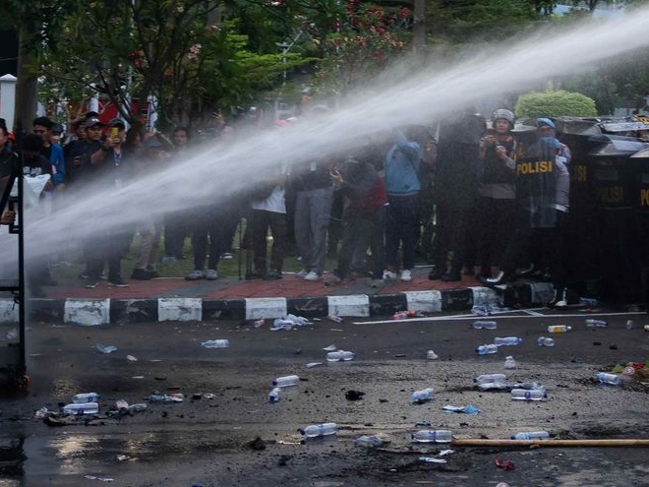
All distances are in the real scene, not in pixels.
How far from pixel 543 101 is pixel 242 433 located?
1953cm

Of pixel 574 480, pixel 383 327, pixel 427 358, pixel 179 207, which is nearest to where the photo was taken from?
pixel 574 480

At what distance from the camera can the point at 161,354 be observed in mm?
10505

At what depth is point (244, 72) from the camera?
1722 cm

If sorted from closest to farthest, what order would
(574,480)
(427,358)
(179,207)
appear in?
(574,480), (427,358), (179,207)

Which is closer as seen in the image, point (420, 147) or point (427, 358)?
point (427, 358)

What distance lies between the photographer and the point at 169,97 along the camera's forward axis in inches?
681

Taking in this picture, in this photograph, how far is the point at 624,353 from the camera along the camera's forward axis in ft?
33.4

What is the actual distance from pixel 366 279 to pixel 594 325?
10.6ft

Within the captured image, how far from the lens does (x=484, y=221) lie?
1375 cm

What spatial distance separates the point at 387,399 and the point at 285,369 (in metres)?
1.44

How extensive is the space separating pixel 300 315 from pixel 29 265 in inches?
101

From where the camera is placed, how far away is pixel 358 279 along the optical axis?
1430cm

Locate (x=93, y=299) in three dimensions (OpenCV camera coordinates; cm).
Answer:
(-215, 52, 1259)

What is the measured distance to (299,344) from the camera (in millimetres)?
10945

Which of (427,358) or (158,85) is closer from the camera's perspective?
(427,358)

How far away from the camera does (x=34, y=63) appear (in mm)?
16858

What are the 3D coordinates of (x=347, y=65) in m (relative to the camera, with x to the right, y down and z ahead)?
(0.42, -3.19, 23.84)

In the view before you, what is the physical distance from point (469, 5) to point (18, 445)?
23.3 metres

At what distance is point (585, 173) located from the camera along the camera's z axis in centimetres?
1308

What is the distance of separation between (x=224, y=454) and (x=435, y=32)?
23.2m

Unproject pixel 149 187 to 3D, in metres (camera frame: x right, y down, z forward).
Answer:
(-1.77, -0.57, 13.71)

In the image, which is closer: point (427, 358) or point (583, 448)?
point (583, 448)
